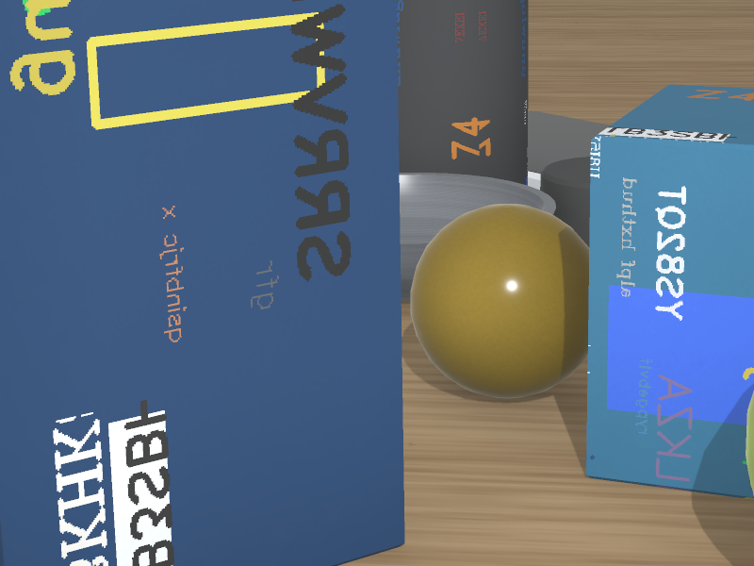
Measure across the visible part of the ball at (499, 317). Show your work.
Actual size ≈ 4.2 cm
Endpoints: (499, 204), (499, 397)
Size in the image = 397 - 204 = 193 px
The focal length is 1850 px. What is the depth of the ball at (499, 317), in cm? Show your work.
Depth = focal length · actual size / size in the image = 1850 · 4.2 / 193 = 40.3 cm
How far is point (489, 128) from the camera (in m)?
0.540
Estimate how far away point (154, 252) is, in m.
0.292
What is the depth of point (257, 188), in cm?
30.0
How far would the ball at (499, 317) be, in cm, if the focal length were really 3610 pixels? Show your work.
Depth = focal length · actual size / size in the image = 3610 · 4.2 / 193 = 78.6 cm
